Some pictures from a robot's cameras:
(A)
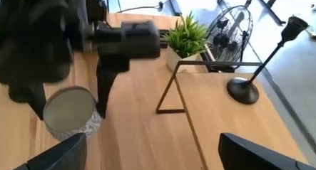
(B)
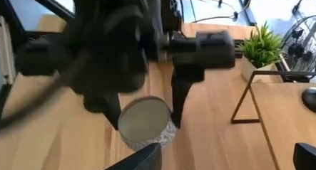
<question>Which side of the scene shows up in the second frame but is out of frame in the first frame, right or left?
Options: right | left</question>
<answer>left</answer>
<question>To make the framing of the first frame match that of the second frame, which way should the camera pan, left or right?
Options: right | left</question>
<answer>left</answer>
